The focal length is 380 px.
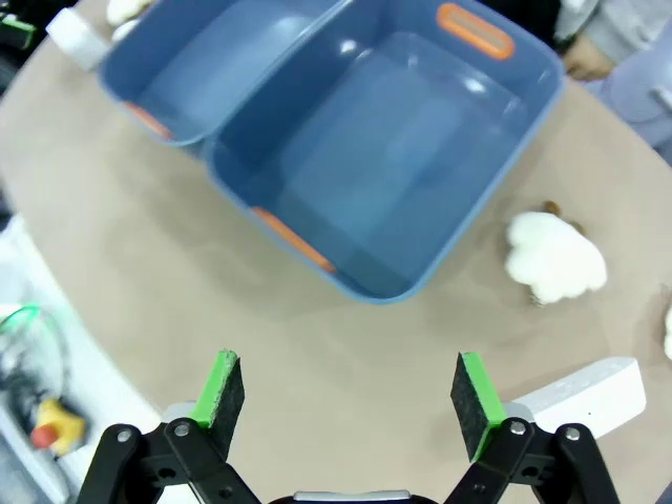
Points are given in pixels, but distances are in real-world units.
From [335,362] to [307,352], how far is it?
0.028m

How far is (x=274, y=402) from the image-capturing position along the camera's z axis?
1.133ft

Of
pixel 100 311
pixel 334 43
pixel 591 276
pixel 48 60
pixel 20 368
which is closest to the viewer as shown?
pixel 591 276

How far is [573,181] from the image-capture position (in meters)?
0.334

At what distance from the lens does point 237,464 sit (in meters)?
0.341

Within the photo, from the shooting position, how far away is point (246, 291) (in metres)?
0.365

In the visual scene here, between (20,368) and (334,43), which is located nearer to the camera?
(334,43)

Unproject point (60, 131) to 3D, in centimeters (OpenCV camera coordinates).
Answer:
(-41.2, -19.0, 44.2)

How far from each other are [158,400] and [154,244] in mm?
171

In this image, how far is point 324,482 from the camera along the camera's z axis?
1.070ft

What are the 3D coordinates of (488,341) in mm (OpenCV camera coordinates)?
(138, 75, 325)

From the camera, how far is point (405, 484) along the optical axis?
0.315 metres

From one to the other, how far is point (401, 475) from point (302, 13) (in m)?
0.521

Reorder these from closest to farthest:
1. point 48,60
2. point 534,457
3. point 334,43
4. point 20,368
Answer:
point 534,457
point 334,43
point 48,60
point 20,368

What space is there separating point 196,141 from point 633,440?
0.512 metres

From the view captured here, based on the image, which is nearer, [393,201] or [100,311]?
[393,201]

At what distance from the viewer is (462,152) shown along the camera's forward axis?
347 millimetres

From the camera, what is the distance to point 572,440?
7.7 cm

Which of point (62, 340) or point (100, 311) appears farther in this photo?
point (62, 340)

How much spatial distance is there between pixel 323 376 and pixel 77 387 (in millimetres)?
500

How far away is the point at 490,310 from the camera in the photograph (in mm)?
329

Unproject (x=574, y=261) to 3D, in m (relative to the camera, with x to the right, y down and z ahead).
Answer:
(0.207, 0.003, 0.288)

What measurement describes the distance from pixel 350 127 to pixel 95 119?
36.0 cm
